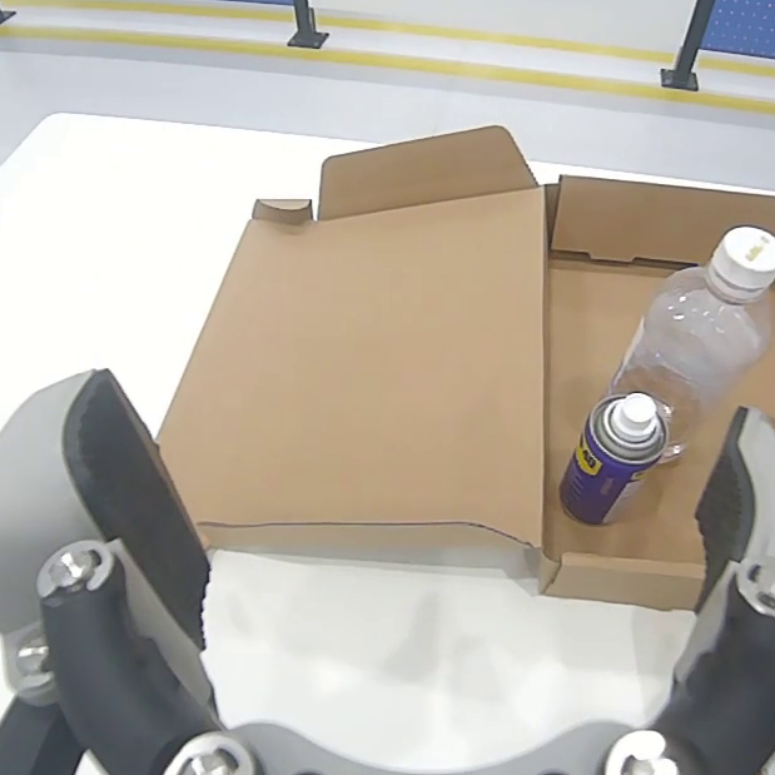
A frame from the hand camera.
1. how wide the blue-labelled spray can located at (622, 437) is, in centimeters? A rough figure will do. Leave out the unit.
4
